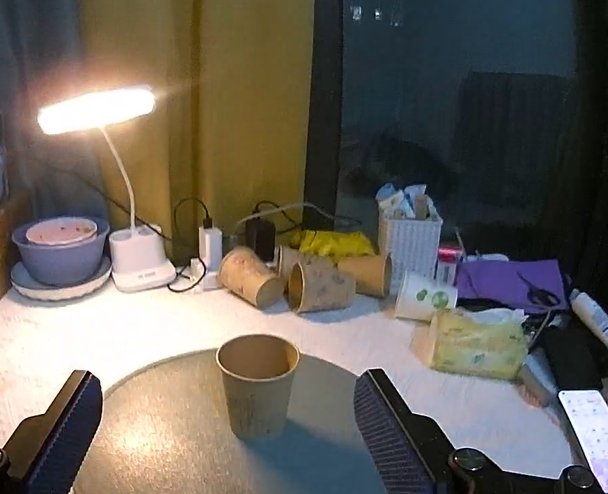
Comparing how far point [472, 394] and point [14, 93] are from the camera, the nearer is point [472, 394].
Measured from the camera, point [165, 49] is 55.3 centimeters away.
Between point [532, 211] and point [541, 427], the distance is 79.6 centimeters.
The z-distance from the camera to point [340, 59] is 70.0 centimeters.
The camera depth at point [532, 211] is 102.3 centimeters.
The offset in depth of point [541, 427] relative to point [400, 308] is -19.3 centimeters.
